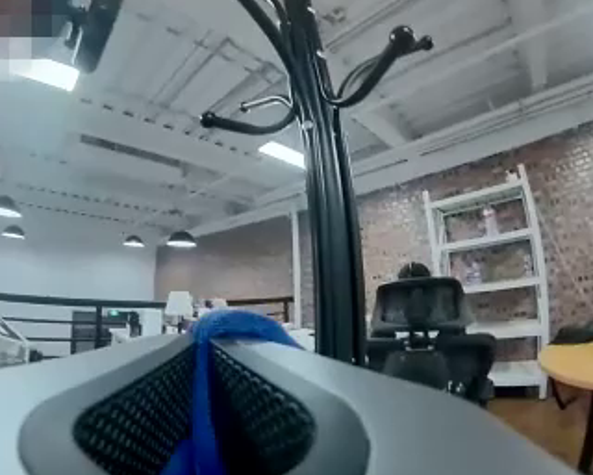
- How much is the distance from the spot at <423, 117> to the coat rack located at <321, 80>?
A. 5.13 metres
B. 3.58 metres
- B.
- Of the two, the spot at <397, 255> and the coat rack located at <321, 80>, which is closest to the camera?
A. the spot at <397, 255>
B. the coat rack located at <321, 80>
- B.
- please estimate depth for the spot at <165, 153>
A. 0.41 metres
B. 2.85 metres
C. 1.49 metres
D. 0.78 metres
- B.
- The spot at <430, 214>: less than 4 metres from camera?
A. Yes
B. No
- A.
